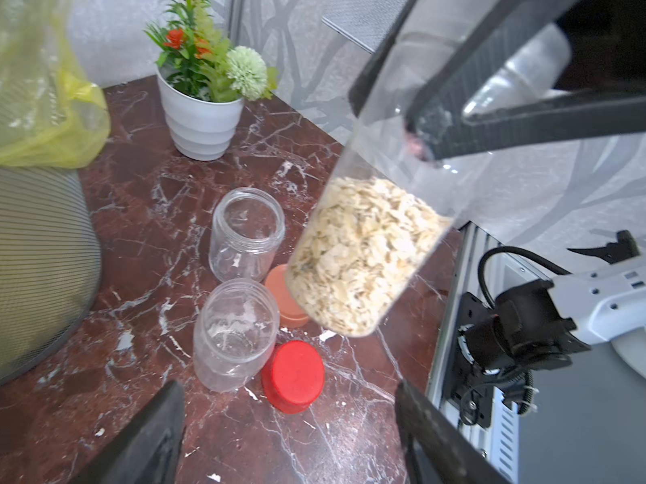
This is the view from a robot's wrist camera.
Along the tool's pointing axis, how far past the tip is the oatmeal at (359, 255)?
3.3 cm
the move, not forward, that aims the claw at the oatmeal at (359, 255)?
right by 2.7 cm and up by 3.4 cm
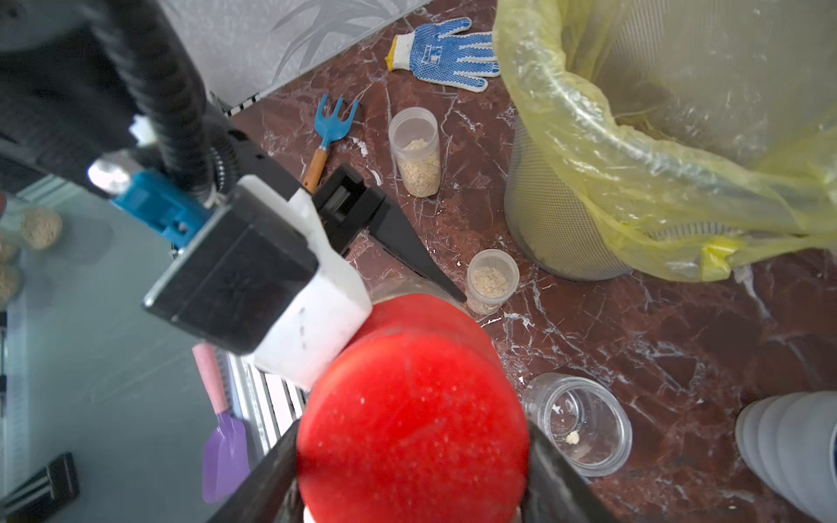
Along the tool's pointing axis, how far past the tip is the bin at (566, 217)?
20.4 cm
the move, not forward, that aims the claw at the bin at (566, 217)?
right by 14.7 cm and up by 0.1 cm
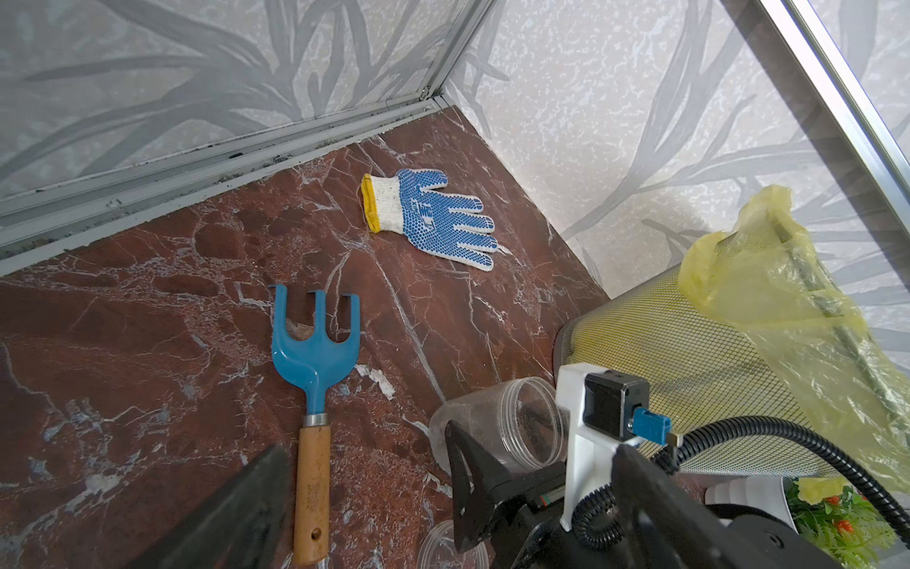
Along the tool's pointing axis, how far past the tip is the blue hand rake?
14.6 cm
